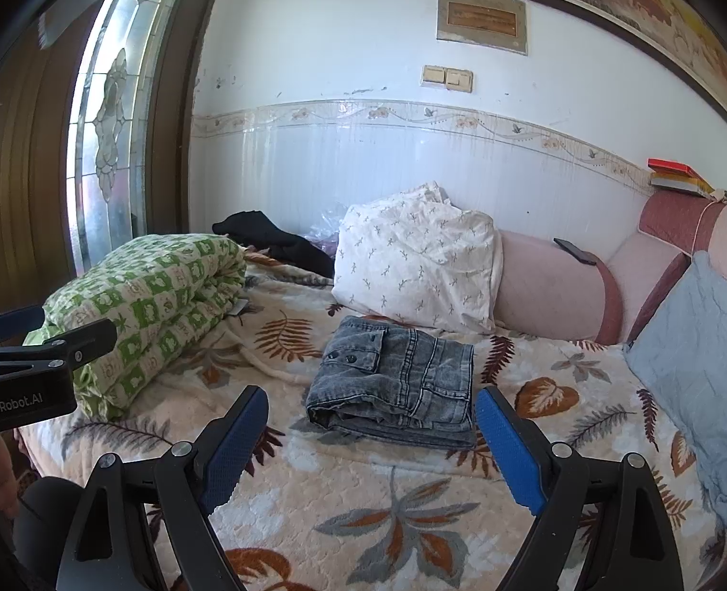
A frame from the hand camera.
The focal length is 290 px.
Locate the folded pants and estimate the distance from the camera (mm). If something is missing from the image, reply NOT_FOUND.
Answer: (394, 386), 350 mm
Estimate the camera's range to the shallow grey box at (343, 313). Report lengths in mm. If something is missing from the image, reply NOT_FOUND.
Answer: NOT_FOUND
